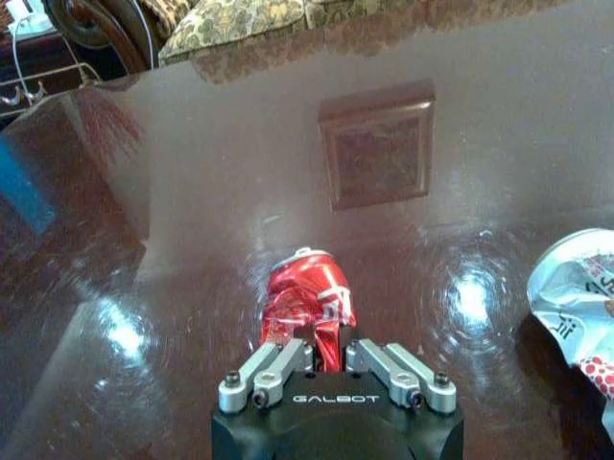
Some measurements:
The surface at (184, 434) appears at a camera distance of 18.7 cm.
